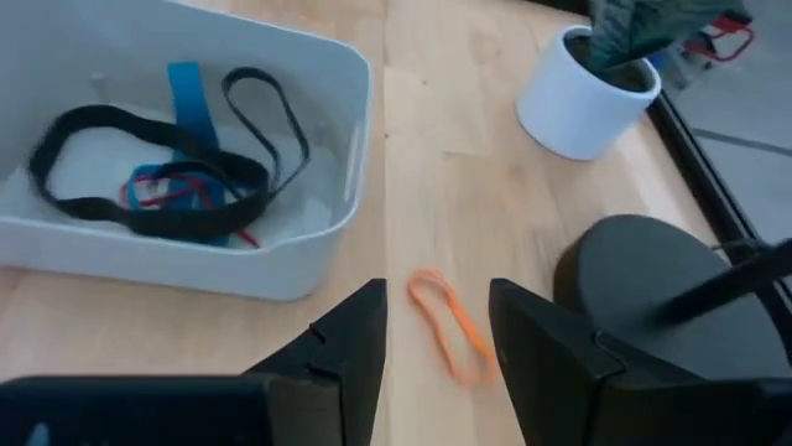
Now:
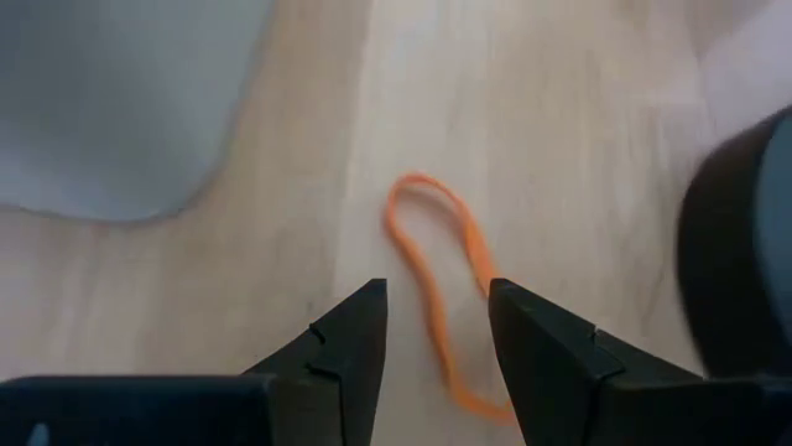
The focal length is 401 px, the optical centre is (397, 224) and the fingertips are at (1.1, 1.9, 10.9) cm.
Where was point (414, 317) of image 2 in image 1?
[429, 341]
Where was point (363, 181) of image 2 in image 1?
[395, 275]
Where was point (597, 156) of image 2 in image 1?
[509, 256]
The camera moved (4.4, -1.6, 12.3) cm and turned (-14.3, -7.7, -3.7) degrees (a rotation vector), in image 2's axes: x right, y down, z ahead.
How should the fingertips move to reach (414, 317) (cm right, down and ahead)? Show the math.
Same point in image 1: (429, 341)
Lens distortion: small
Without the rotation = (429, 341) rotated by (14.3, 7.7, 3.7) degrees = (478, 242)
Disparity in y = 242 - 317 = -75 px
Pixels from centre = 242 - 224 = 18 px
Depth = (focal length * move down - pixels from centre * move ahead) / disparity = (401 * (-1.6) - 18 * 12.3) / (-75) = (-641.6 - 221.4) / (-75) = -863 / (-75) = 11.5 cm
Right of the camera = (x - centre x) * depth / focal length = (414 - 397) * 11.5 / 401 = 0.5 cm
Down from the camera = (y - centre y) * depth / focal length = (317 - 224) * 11.5 / 401 = 2.7 cm
From the fingertips = (right, down, depth) - fingertips = (0.5, 2.7, 11.5) - (1.1, 1.9, 10.9) = (-0.6, 0.8, 0.6) cm
Would closing now pinch that exact spot? yes
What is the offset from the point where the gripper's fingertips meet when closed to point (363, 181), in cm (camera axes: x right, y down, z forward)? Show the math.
Same point in image 1: (395, 275)
Lens distortion: small
Without the rotation = (395, 275) rotated by (14.3, 7.7, 3.7) degrees = (449, 176)
Disparity in x = 449 - 363 = 86 px
Pixels from centre = 449 - 397 = 52 px
Depth = (focal length * move right - pixels from centre * move ahead) / disparity = (401 * 4.4 - 52 * 12.3) / 86 = (1764.4 - 639.6) / 86 = 1124.8 / 86 = 13.1 cm
Right of the camera = (x - centre x) * depth / focal length = (363 - 397) * 13.1 / 401 = -1.1 cm
Down from the camera = (y - centre y) * depth / focal length = (181 - 224) * 13.1 / 401 = -1.4 cm
From the fingertips = (right, down, depth) - fingertips = (-1.1, -1.4, 13.1) - (1.1, 1.9, 10.9) = (-2.2, -3.3, 2.2) cm
Would closing now pinch that exact spot? no
